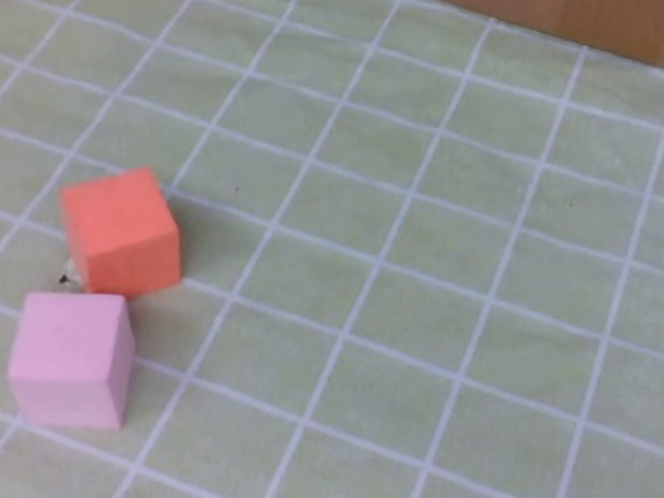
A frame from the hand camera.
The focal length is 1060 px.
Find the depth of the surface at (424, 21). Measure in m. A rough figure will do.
The camera is 0.54 meters from the surface at (424, 21).
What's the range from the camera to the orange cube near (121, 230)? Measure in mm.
406 millimeters or so.
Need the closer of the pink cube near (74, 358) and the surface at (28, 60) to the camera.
The pink cube near (74, 358) is the nearer one.
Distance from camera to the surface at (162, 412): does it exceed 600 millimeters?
no
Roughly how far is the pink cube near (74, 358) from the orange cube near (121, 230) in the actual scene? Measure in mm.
It's about 56 millimeters.
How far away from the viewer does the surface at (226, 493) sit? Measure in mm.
Its depth is about 384 millimeters.
